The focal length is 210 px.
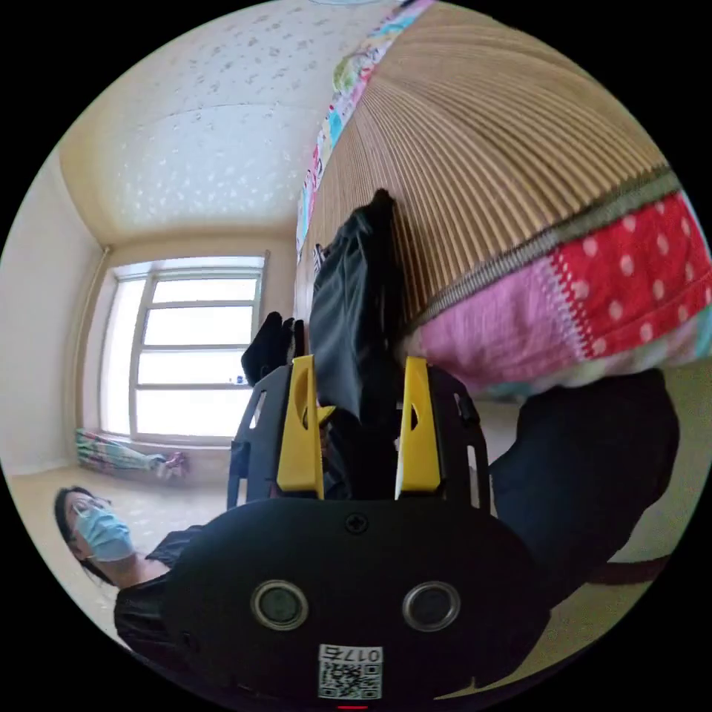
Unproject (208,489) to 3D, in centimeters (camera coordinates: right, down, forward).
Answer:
(-113.7, 97.4, 119.3)

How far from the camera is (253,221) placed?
59.41 inches

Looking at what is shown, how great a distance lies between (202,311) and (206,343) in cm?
31.8

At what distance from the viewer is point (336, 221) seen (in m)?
0.442

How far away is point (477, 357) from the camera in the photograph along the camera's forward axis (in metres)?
0.127

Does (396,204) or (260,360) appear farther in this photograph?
(260,360)

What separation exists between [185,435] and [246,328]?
1.095 m

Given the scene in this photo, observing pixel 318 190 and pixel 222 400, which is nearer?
pixel 318 190

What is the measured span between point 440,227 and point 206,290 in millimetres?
2228

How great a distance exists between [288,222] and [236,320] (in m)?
1.020

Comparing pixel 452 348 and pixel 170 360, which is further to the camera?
pixel 170 360

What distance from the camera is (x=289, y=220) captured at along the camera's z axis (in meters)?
1.594

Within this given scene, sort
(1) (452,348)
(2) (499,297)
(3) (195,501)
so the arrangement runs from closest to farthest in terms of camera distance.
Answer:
(2) (499,297) → (1) (452,348) → (3) (195,501)

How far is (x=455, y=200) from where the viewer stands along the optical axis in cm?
11.9

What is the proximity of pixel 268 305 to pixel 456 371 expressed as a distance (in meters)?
1.750

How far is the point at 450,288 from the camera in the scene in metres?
0.132

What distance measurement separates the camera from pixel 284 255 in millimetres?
1706

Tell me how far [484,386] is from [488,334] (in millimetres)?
47

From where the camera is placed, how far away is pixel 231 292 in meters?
1.740

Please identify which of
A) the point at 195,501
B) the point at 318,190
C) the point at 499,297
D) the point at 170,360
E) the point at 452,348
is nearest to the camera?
the point at 499,297

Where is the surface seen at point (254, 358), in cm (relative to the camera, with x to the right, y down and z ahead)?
(-42.9, -1.9, 82.3)

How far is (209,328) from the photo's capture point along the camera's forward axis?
1601 millimetres

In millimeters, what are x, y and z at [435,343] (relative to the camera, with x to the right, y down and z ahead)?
(64, -16, 156)
